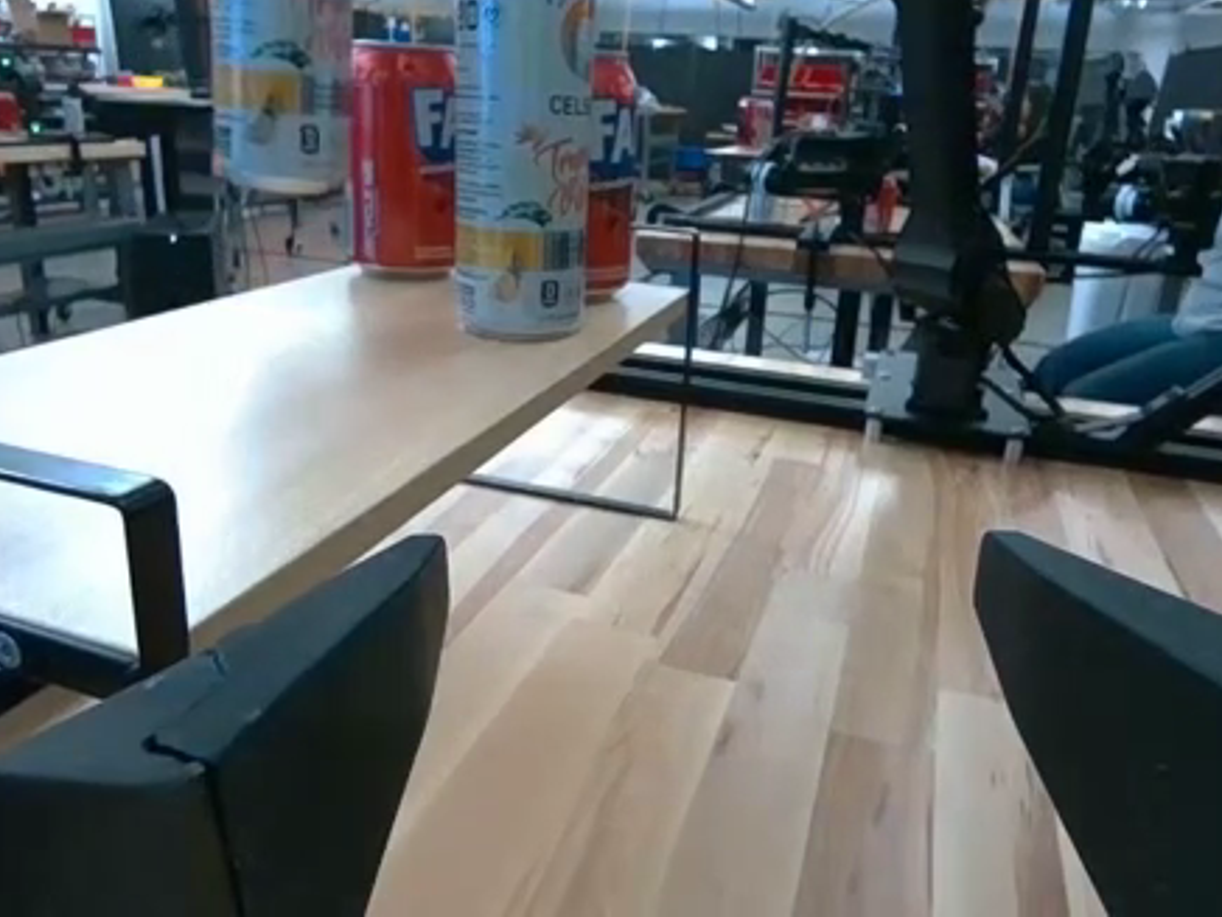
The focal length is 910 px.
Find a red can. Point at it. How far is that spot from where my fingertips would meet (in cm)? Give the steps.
Where the fingertips would meet: at (724, 578), depth ≈ 11.0 cm
Red can: at (618, 192), depth ≈ 46.0 cm
Forward = object depth − fingertip depth = 46.0 − 11.0 = 35.0 cm
Right of the fingertips ≈ -2.1 cm
Down from the fingertips ≈ -13.4 cm
Straight-line distance = √(forward² + right² + down²) = √(35.0² + (-2.1)² + (-13.4)²) = 37.5 cm
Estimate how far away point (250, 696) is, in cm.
6.6
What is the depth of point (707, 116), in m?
4.167
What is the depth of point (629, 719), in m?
0.390
